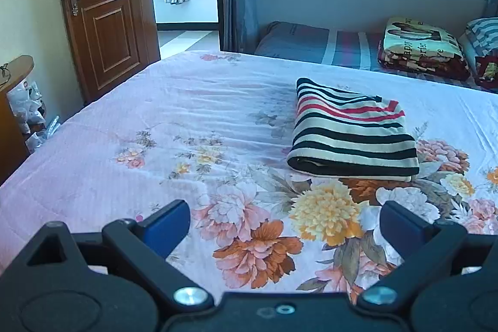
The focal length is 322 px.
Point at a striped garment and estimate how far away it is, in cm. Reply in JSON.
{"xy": [353, 133], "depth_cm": 56.7}
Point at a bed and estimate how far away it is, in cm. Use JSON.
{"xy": [191, 133], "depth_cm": 62.4}
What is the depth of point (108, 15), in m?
2.085
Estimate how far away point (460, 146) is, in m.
0.614
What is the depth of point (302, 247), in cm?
41.3
